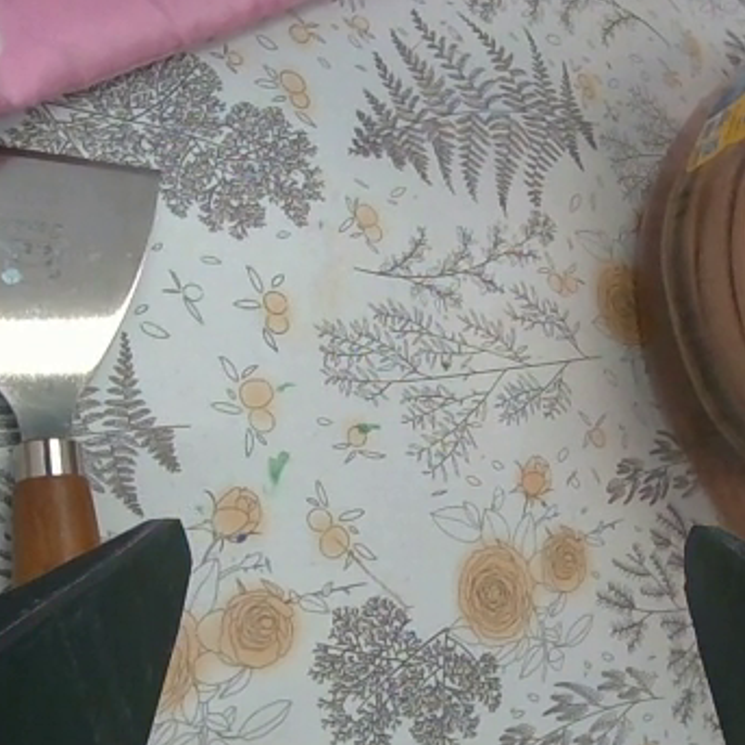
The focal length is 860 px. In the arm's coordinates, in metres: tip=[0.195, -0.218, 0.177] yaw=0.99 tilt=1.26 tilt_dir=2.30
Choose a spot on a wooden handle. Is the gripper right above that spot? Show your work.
Wooden handle: pixel (55, 511)
Spot straight below the gripper: (133, 610)
Error right in the picture ≈ -0.031 m
Error up in the picture ≈ 0.024 m
Picture right, in the arm's axes = (cos(yaw), sin(yaw)) = (cos(0.99), sin(0.99)) = (0.549, 0.836)
Picture up, in the arm's axes = (-sin(yaw), cos(yaw)) = (-0.836, 0.549)
Move = error right · picture right + error up · picture up = -0.031 · (0.549, 0.836) + 0.024 · (-0.836, 0.549) = (-0.037, -0.013) m
Target = tip + move = (0.195, -0.218) + (-0.037, -0.013) = (0.158, -0.231) m
Length of the move = √((-0.037)² + (-0.013)²) = 0.039 m
Lined up (within 0.02 m)? 0.039 ≥ 0.02, so no
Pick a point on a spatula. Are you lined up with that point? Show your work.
Spatula: pixel (27, 244)
Spot straight below the gripper: (133, 610)
Error right in the picture ≈ -0.048 m
Error up in the picture ≈ 0.110 m
Picture right, in the arm's axes = (cos(yaw), sin(yaw)) = (cos(0.99), sin(0.99)) = (0.549, 0.836)
Picture up, in the arm's axes = (-sin(yaw), cos(yaw)) = (-0.836, 0.549)
Move = error right · picture right + error up · picture up = -0.048 · (0.549, 0.836) + 0.110 · (-0.836, 0.549) = (-0.118, 0.020) m
Target = tip + move = (0.195, -0.218) + (-0.118, 0.020) = (0.077, -0.198) m
Length of the move = √((-0.118)² + 0.020²) = 0.120 m
Lined up (within 0.02 m)? 0.120 ≥ 0.02, so no
